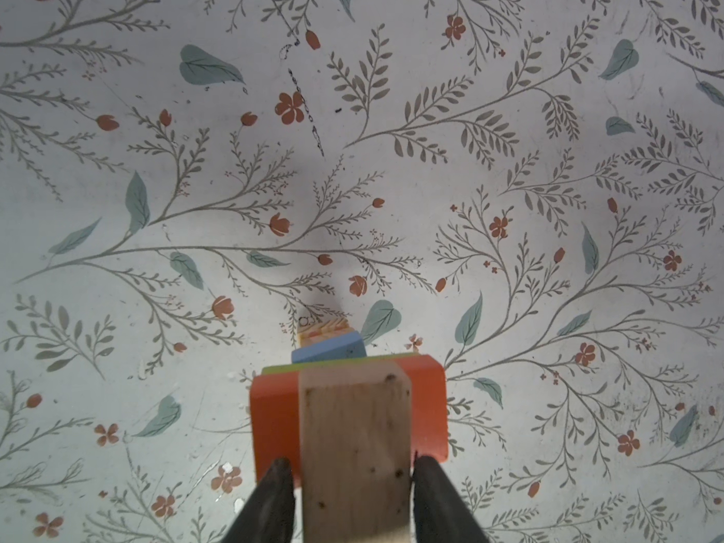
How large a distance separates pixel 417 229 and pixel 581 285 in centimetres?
12.2

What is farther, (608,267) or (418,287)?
(608,267)

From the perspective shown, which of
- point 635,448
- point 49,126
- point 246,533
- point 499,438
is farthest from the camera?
point 635,448

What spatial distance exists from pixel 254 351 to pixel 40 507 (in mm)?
134

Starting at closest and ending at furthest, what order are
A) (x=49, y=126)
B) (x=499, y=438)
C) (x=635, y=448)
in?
1. (x=49, y=126)
2. (x=499, y=438)
3. (x=635, y=448)

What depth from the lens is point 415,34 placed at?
20.6cm

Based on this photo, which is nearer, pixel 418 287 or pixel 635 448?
pixel 418 287

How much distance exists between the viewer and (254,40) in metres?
0.189

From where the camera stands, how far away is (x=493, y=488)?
0.236 metres

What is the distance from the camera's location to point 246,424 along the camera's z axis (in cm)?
20.1

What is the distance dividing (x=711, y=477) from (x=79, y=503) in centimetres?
43.5

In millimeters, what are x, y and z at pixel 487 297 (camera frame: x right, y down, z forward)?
(80, 16, 226)

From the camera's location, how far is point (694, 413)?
265 mm

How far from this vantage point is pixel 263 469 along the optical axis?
0.327 feet

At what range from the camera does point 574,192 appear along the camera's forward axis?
0.765ft

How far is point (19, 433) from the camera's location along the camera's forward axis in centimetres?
17.9

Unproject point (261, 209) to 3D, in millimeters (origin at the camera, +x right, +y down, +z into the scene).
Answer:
(-56, -32, 195)

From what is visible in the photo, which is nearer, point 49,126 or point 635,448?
point 49,126

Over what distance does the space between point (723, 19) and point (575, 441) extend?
0.956ft

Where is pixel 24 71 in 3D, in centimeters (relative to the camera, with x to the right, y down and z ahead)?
(-16.4, -9.2, 17.0)

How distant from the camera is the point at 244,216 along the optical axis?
194mm

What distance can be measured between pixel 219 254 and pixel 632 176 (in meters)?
0.272

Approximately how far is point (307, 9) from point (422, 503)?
0.221 meters
